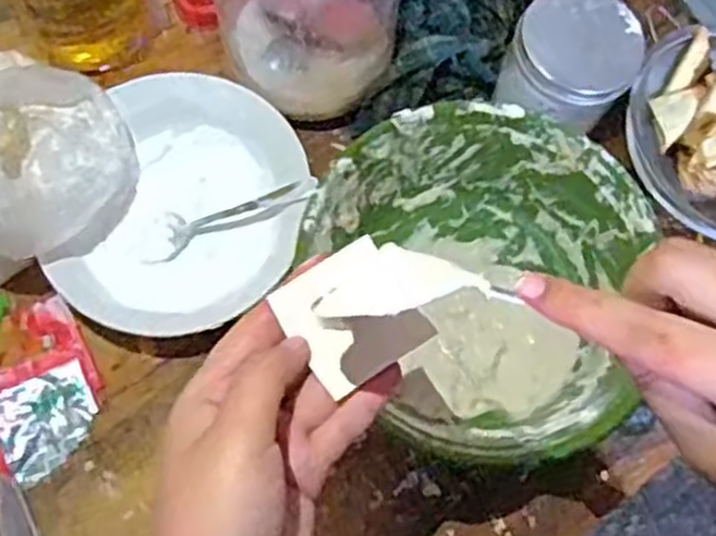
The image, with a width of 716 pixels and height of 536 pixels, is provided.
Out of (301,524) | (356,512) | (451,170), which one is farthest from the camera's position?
(451,170)

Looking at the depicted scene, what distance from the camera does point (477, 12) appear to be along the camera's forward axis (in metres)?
0.65

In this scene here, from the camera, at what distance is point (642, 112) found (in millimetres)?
617

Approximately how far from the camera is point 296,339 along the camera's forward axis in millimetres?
357

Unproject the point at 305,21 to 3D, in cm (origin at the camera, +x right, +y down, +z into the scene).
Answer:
(-4.1, -19.6, 64.2)

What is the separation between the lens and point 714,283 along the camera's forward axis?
0.26 m

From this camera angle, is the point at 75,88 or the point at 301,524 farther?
the point at 75,88

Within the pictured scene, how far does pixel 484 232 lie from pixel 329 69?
17.7 cm

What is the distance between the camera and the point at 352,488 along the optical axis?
1.890ft

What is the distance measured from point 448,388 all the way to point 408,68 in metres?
0.23

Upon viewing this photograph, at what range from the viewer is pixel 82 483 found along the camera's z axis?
569mm

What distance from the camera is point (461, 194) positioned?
647 mm

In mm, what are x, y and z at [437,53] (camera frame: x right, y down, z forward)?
(59, -159, 606)

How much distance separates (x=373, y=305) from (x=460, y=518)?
1.099ft

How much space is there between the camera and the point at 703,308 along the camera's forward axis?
0.27 m

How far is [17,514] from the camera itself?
1.881 ft

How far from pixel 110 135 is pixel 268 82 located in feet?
0.46

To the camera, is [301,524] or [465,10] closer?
[301,524]

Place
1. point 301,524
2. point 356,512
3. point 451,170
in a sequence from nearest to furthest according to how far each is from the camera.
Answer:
point 301,524 < point 356,512 < point 451,170

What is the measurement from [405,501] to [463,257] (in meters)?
0.17

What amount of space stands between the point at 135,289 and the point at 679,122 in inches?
16.34

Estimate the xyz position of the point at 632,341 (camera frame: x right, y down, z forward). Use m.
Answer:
(0.084, 0.021, 0.263)
